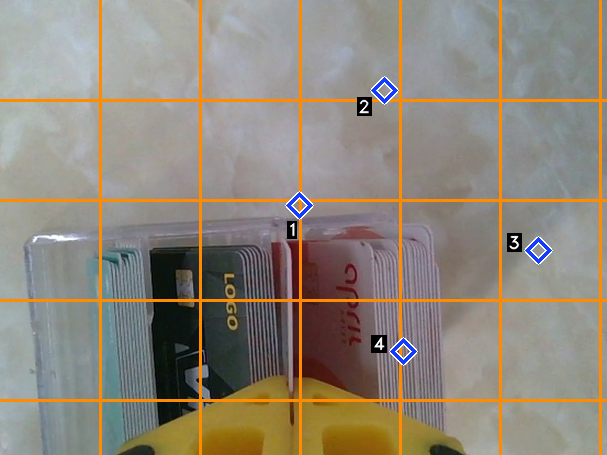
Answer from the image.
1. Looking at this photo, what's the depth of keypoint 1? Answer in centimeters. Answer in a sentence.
In this image, the depth of keypoint 1 is roughly 17.5 cm.
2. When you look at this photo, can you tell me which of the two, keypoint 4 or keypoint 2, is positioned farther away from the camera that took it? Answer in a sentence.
Of keypoint 4 and keypoint 2, the one farther from the camera is keypoint 2.
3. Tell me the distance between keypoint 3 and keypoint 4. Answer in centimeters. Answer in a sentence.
The Euclidean distance from keypoint 3 to keypoint 4 measures 12.6 cm.
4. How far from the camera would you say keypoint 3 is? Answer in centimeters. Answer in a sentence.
The distance between the camera and keypoint 3 comes out to 19.3 cm.
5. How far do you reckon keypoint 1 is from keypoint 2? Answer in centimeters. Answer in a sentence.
Measured in 3D, the distance from keypoint 1 to keypoint 2 is 6.0 cm.
